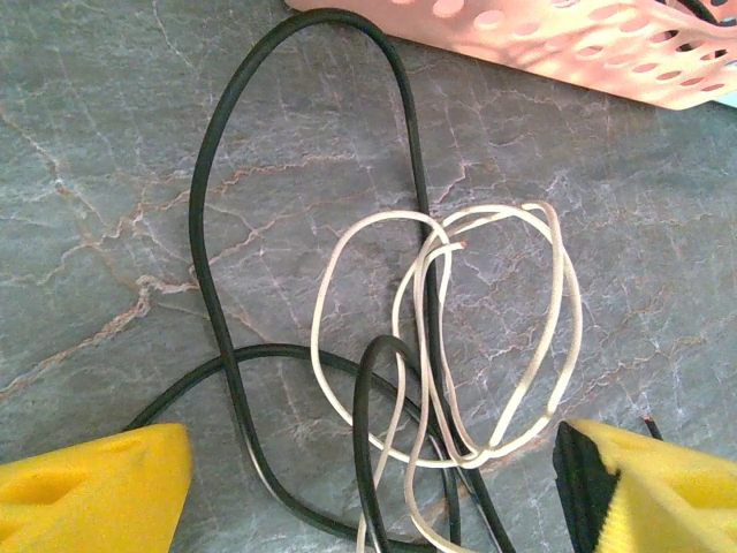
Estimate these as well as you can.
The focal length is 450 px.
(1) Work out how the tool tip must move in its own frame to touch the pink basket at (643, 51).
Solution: Right by 9.2 cm, up by 7.5 cm and forward by 10.2 cm.
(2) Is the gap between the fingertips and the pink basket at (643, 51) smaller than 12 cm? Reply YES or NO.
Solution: NO.
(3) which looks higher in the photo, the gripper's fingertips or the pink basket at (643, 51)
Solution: The pink basket at (643, 51).
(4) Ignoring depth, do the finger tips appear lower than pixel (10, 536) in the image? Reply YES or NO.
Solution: NO.
